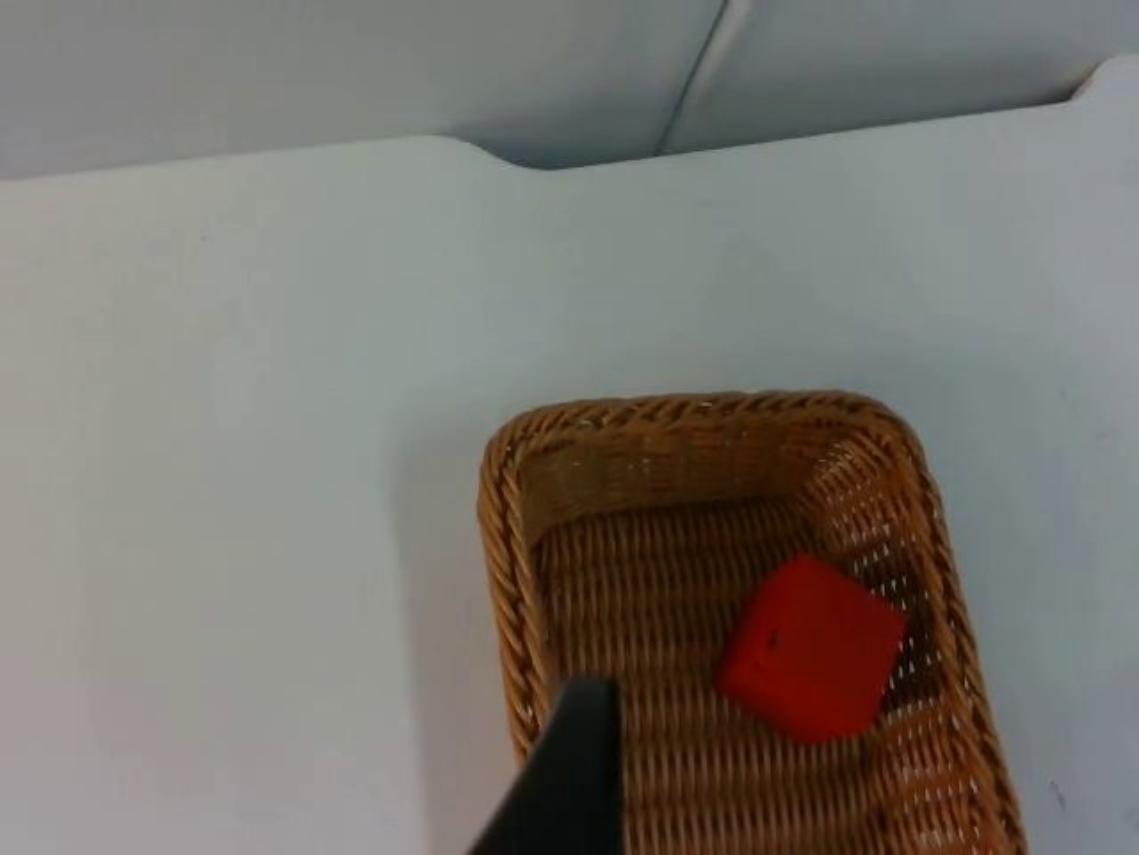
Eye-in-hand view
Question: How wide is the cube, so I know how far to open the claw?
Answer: 2.3 inches

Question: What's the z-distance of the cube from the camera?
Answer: 15.9 inches

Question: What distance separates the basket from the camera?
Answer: 15.4 inches

